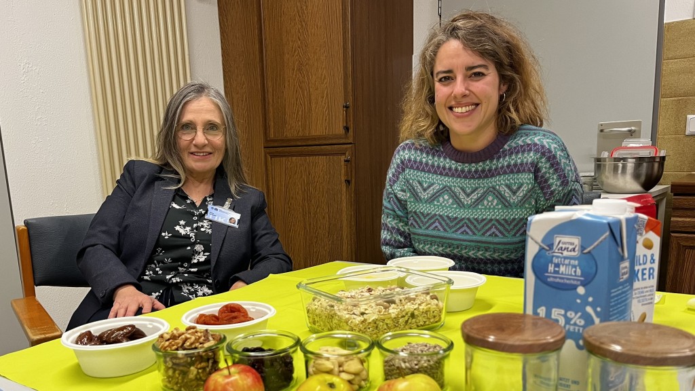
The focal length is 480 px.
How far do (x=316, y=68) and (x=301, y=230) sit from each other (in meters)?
1.10

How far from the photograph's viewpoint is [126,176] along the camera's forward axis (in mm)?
1822

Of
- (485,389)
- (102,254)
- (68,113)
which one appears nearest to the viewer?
(485,389)

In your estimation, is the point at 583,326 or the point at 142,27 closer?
the point at 583,326

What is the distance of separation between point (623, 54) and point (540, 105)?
1475 millimetres

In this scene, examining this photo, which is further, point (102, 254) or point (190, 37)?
point (190, 37)

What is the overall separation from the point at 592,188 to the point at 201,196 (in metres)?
2.12

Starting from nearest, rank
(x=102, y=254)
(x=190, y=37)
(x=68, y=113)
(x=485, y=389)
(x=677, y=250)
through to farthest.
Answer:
(x=485, y=389), (x=102, y=254), (x=677, y=250), (x=68, y=113), (x=190, y=37)

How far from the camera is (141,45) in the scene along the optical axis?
10.2 feet

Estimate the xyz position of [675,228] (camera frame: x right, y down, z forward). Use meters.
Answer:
(1.56, 0.16, 2.26)

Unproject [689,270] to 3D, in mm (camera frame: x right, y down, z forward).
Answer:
(1612, 354, 2242)

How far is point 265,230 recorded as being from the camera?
185cm

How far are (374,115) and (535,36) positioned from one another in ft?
3.84

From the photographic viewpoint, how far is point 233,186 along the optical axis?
6.13 feet

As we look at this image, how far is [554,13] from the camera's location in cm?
303

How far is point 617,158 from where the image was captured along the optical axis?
2.22 metres

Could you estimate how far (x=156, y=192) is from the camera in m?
1.76

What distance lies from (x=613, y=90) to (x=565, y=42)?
43cm

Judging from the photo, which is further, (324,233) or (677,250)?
(324,233)

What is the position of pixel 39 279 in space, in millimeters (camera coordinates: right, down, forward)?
(-1106, 301, 1708)

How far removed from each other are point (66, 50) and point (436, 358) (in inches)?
118

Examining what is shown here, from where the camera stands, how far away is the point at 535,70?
1728 mm

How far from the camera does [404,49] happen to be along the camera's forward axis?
3420 mm
